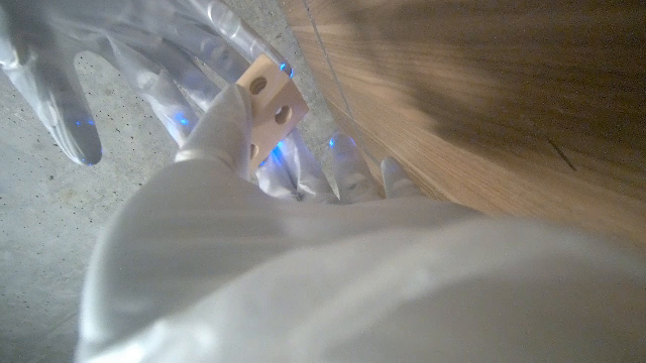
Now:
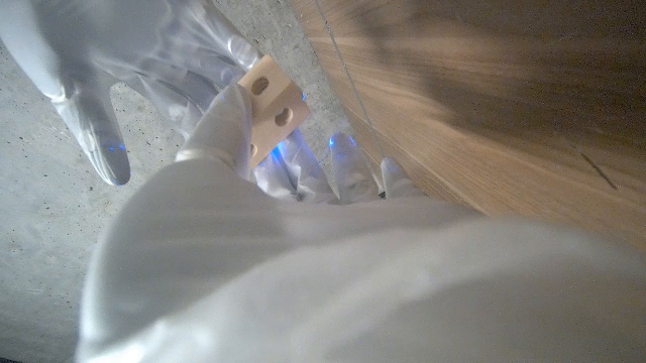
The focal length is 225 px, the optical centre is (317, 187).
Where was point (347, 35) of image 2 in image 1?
[328, 23]
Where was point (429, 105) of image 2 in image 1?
[406, 93]
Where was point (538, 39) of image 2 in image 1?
[506, 16]
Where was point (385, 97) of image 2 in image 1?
[365, 87]
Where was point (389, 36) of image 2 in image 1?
[367, 21]
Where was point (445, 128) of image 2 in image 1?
[421, 117]
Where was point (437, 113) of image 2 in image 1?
[413, 101]
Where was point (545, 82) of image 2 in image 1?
[512, 61]
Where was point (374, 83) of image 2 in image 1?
[355, 73]
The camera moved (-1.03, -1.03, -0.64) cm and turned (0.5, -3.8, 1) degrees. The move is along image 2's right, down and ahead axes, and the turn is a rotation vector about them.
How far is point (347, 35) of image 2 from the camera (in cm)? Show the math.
Match in image 1: (328, 23)
Lens distortion: small, but non-square pixels can throw off triangulation
Depth ≈ 32.1 cm
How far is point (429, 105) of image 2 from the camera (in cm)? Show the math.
Match in image 1: (406, 93)
Lens distortion: small, but non-square pixels can throw off triangulation
Depth ≈ 22.8 cm
